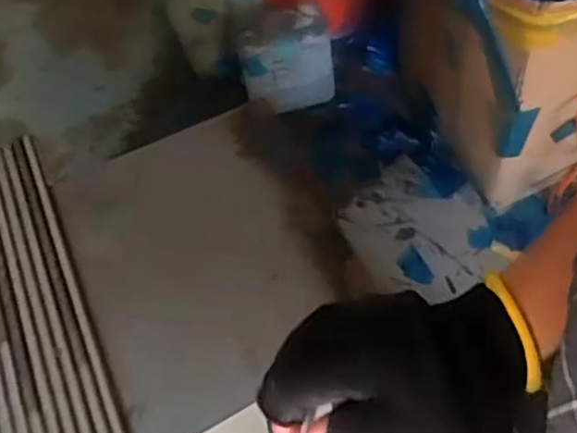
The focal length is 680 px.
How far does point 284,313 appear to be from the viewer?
20.84 inches

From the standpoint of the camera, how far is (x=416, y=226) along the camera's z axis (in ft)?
4.611

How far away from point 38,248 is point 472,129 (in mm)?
965

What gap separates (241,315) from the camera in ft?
1.763

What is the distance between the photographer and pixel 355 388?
352 millimetres

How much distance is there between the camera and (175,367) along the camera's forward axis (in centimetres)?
52.0

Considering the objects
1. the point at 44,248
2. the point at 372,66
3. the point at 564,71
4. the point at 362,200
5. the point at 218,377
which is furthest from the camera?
the point at 372,66

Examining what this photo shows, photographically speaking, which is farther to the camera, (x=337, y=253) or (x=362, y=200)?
(x=362, y=200)

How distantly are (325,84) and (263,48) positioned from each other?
0.635 ft

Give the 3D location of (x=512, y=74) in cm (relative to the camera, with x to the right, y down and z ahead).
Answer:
(36.0, -22.7, 103.6)

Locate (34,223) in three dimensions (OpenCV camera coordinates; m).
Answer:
(-0.207, 0.003, 0.584)

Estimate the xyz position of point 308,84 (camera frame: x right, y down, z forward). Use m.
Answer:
(0.046, -0.292, 1.467)

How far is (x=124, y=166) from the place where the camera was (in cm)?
60.7

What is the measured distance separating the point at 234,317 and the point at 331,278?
80mm

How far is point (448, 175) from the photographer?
1.452 meters

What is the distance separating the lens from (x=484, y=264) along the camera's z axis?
4.397 ft

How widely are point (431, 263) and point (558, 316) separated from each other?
1.026m

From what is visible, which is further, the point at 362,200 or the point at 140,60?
the point at 140,60

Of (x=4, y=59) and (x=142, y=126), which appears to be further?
(x=4, y=59)

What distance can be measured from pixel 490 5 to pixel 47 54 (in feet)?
3.645

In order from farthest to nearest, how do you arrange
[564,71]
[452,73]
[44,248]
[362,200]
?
1. [362,200]
2. [452,73]
3. [564,71]
4. [44,248]

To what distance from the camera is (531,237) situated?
4.542ft

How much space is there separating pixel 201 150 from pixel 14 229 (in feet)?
0.537
